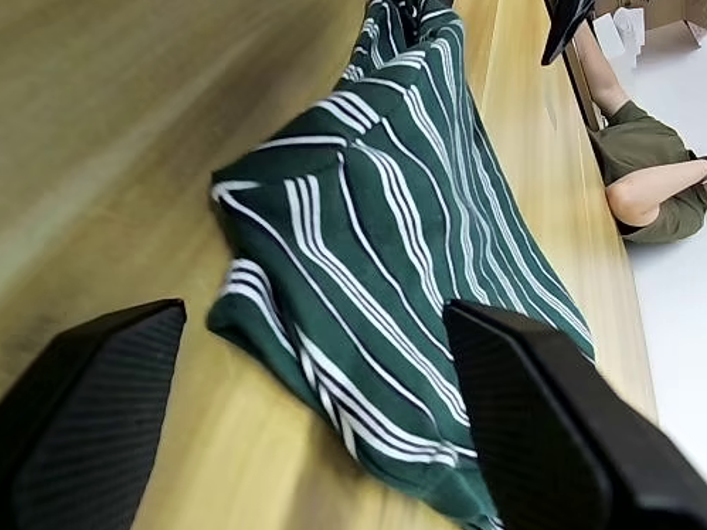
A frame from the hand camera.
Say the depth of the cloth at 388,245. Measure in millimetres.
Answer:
154mm
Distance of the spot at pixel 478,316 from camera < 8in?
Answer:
Yep
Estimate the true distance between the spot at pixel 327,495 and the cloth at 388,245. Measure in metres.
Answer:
0.082m
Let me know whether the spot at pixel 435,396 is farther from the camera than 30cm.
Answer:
Nope
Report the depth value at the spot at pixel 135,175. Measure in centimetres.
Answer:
9.7cm
